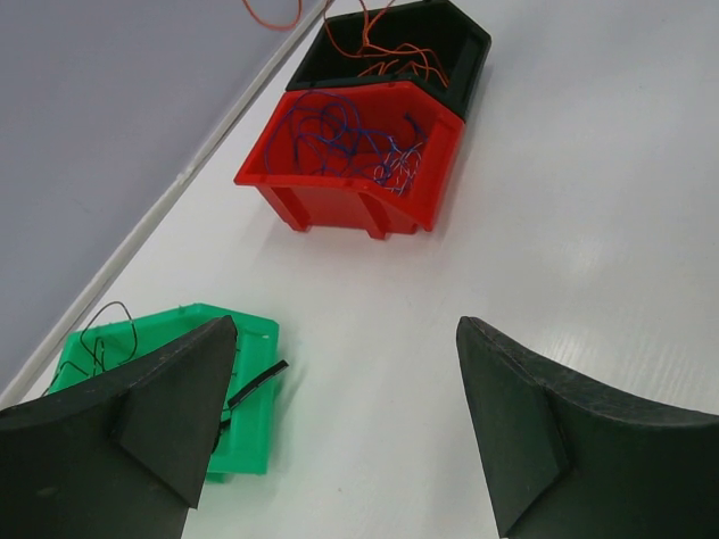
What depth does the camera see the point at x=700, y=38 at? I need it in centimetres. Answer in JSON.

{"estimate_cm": 39.7}

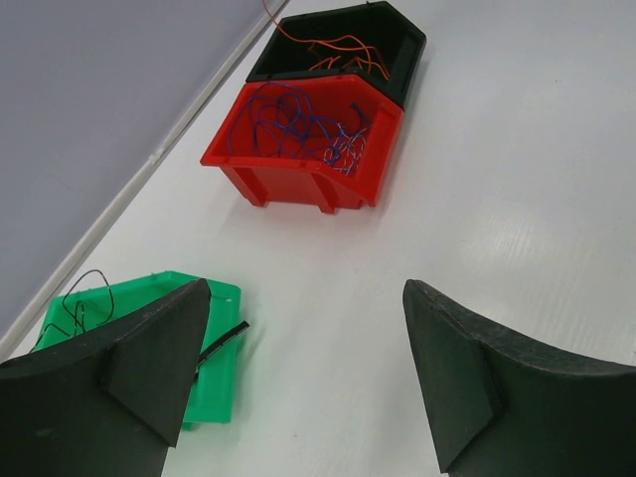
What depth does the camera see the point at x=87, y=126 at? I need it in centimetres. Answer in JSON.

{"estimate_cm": 51.0}

